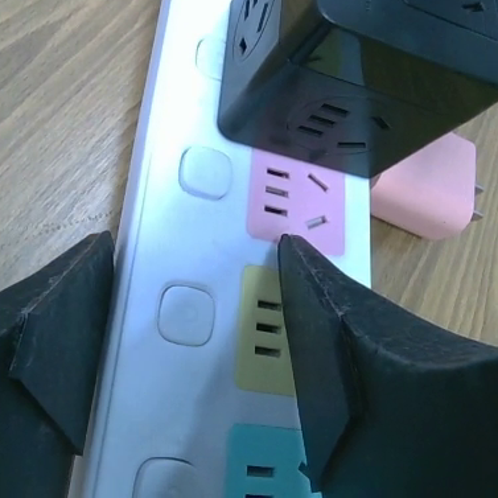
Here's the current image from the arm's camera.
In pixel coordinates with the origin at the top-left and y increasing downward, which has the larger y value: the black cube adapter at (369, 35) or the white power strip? the white power strip
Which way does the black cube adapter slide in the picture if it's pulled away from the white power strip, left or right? right
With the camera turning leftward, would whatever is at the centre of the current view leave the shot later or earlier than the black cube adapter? later
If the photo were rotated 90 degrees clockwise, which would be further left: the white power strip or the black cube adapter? the white power strip
